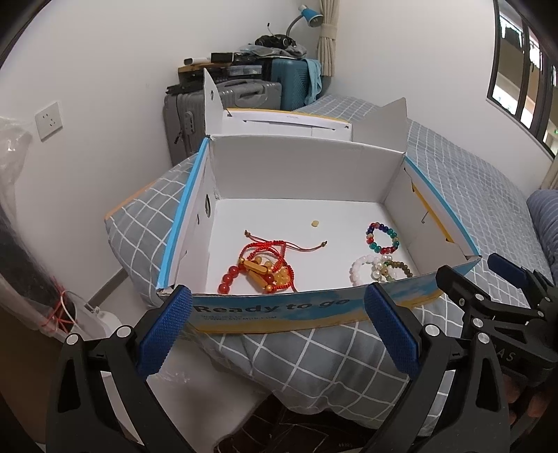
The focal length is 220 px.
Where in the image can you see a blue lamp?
[307,12]

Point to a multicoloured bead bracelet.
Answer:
(382, 238)

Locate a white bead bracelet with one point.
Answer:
[362,266]

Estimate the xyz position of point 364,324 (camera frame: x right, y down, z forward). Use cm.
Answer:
(10.8, 11.9, 23.2)

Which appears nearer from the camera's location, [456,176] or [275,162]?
[275,162]

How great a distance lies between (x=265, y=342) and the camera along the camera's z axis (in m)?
0.222

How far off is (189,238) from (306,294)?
0.126 meters

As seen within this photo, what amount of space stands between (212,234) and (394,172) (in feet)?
1.101

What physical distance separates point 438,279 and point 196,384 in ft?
2.487

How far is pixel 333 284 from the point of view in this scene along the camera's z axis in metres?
0.270

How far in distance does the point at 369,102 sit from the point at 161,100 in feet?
3.610

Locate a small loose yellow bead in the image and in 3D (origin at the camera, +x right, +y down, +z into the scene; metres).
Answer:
(314, 223), at (0.060, -0.008, 0.337)

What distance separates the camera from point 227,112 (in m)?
0.468

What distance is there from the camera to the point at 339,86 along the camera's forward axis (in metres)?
1.090

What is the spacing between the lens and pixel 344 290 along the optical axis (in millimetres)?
139

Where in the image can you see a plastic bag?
(13, 174)

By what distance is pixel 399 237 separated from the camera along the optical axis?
33.9 cm

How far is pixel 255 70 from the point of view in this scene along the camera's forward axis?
0.704m

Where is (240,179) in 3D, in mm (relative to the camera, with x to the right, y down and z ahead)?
(-58, -79, 334)

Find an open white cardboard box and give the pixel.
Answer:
(314, 309)

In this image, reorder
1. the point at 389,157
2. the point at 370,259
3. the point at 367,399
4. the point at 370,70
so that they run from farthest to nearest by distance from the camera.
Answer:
1. the point at 370,70
2. the point at 389,157
3. the point at 370,259
4. the point at 367,399

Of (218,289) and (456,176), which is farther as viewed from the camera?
(456,176)

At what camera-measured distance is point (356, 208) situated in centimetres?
37.8
